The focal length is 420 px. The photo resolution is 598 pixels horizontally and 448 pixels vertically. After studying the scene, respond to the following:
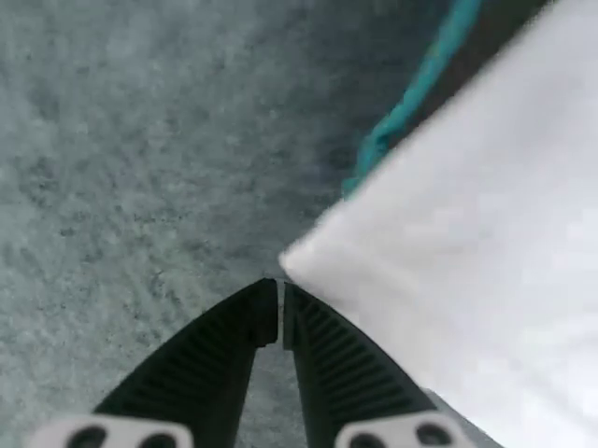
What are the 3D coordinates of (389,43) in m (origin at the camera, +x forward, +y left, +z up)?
(0.130, -0.025, 0.056)

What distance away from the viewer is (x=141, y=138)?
0.15 meters

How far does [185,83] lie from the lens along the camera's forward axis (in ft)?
0.45

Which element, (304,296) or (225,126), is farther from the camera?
(225,126)

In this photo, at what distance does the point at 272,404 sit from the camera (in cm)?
20.0

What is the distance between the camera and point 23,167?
15.5cm

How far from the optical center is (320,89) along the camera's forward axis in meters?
0.14

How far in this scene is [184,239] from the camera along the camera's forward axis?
6.58 inches

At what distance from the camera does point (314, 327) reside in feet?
0.36

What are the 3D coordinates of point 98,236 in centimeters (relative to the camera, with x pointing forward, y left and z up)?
(16.8, 8.3, -0.5)

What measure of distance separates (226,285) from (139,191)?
5.1 centimetres

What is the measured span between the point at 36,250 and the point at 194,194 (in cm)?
7.3

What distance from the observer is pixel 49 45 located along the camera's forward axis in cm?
13.4

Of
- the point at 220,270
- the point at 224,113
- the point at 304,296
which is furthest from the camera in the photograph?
the point at 220,270

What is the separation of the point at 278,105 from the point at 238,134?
0.057 feet

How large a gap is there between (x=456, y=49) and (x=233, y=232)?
10.1 centimetres

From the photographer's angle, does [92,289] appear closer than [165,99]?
No
